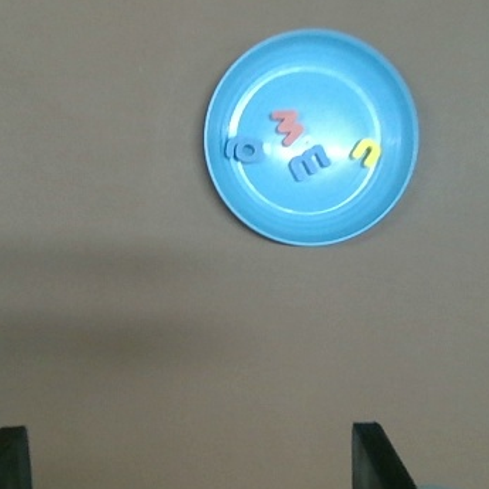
The breadth of the blue plate is about 7.8 inches.
